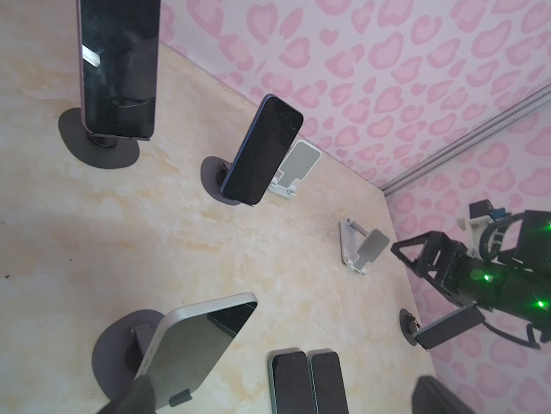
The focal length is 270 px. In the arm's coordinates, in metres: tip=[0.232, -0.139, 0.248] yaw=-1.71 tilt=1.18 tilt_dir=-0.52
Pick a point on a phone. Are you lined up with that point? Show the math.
Phone: at (275, 125)
Where the gripper would land if lowered straight down: (102, 413)
Offset right in the image ~ 0.082 m
Offset up in the image ~ 0.308 m
Image right, in the arm's axes = (cos(yaw), sin(yaw)) = (cos(-1.71), sin(-1.71)) = (-0.139, -0.990)
Image up, in the arm's axes = (-sin(yaw), cos(yaw)) = (0.990, -0.139)
Move = offset right * image right + offset up * image up = 0.082 * (-0.139, -0.990) + 0.308 * (0.990, -0.139) = (0.294, -0.124) m
New position = tip + move = (0.232, -0.139) + (0.294, -0.124) = (0.526, -0.263) m
Distance to move = sqrt(0.294**2 + (-0.124)**2) = 0.319 m
Lined up (within 0.02 m)? 0.319 >= 0.02, so no
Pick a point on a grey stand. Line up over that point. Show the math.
Grey stand: at (120, 348)
Where the gripper would land if lowered straight down: (102, 413)
Offset right in the image ~ 0.000 m
Offset up in the image ~ 0.051 m
Image right, in the arm's axes = (cos(yaw), sin(yaw)) = (cos(-1.71), sin(-1.71)) = (-0.139, -0.990)
Image up, in the arm's axes = (-sin(yaw), cos(yaw)) = (0.990, -0.139)
Move = offset right * image right + offset up * image up = 0.000 * (-0.139, -0.990) + 0.051 * (0.990, -0.139) = (0.050, -0.007) m
New position = tip + move = (0.232, -0.139) + (0.050, -0.007) = (0.282, -0.146) m
Distance to move = sqrt(0.050**2 + (-0.007)**2) = 0.050 m
Lined up before the move (within 0.02 m)? 0.050 >= 0.02, so no
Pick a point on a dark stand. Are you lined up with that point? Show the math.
Dark stand: at (103, 152)
Where the gripper would land if lowered straight down: (102, 413)
Offset right in the image ~ -0.078 m
Offset up in the image ~ 0.257 m
Image right, in the arm's axes = (cos(yaw), sin(yaw)) = (cos(-1.71), sin(-1.71)) = (-0.139, -0.990)
Image up, in the arm's axes = (-sin(yaw), cos(yaw)) = (0.990, -0.139)
Move = offset right * image right + offset up * image up = -0.078 * (-0.139, -0.990) + 0.257 * (0.990, -0.139) = (0.265, 0.041) m
New position = tip + move = (0.232, -0.139) + (0.265, 0.041) = (0.497, -0.098) m
Distance to move = sqrt(0.265**2 + 0.041**2) = 0.268 m
Lined up (within 0.02 m)? 0.268 >= 0.02, so no
